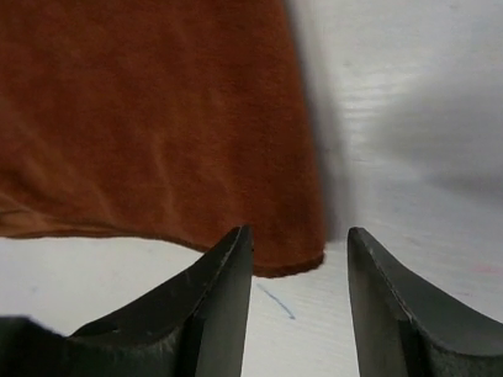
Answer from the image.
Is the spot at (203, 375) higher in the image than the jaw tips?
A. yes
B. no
B
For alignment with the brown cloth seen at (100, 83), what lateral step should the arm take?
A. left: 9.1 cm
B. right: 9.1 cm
A
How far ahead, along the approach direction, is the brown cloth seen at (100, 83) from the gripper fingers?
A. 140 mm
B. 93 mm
B
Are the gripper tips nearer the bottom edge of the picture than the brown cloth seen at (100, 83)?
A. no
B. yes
B
